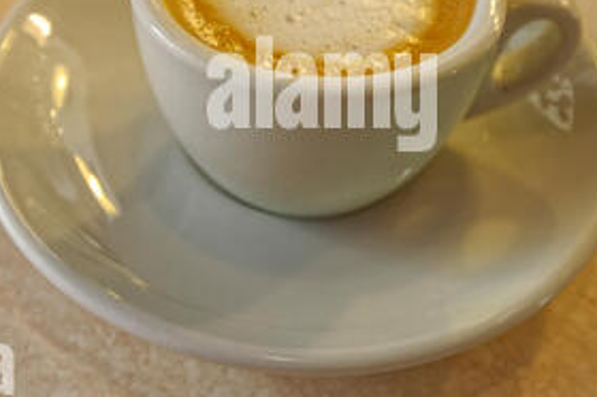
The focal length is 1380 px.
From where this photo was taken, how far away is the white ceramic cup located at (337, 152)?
237 millimetres
